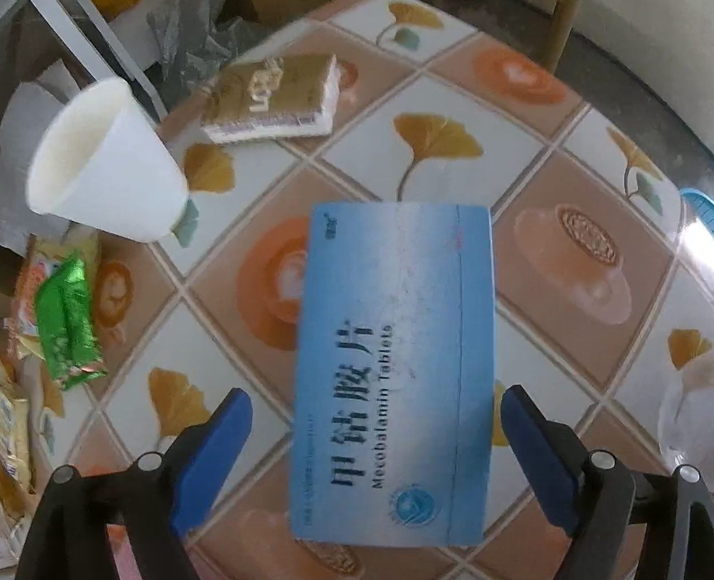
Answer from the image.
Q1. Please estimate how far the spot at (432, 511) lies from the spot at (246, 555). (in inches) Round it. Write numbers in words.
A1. four inches

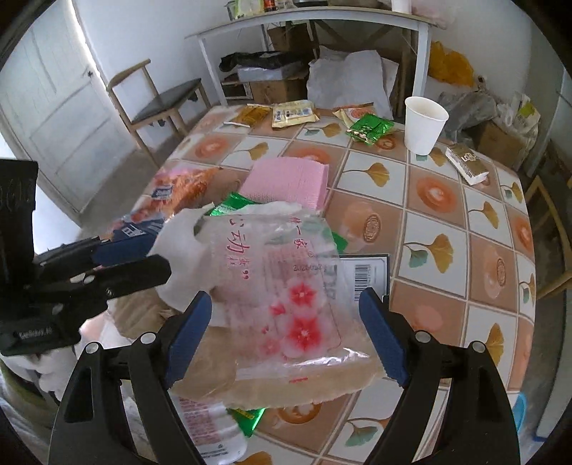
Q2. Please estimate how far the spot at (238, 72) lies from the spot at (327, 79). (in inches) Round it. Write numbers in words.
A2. twenty-one inches

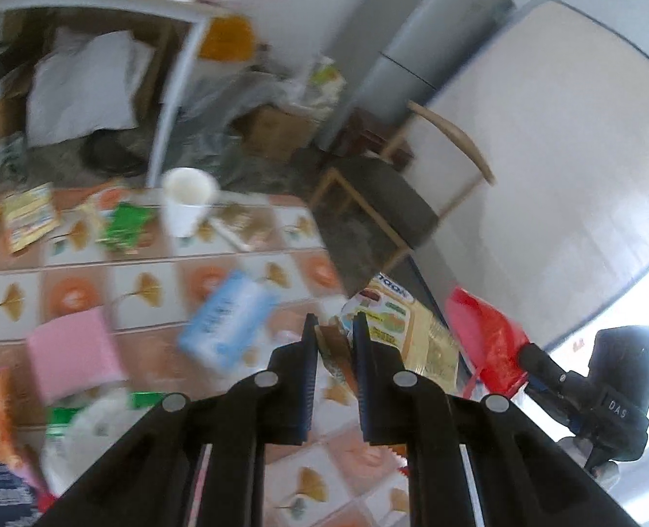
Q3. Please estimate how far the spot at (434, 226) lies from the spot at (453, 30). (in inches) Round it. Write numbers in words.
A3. fifty inches

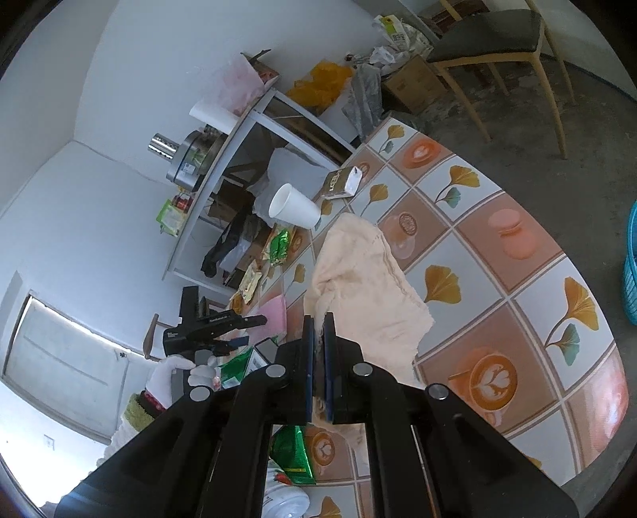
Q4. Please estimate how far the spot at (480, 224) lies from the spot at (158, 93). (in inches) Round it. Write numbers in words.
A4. one hundred four inches

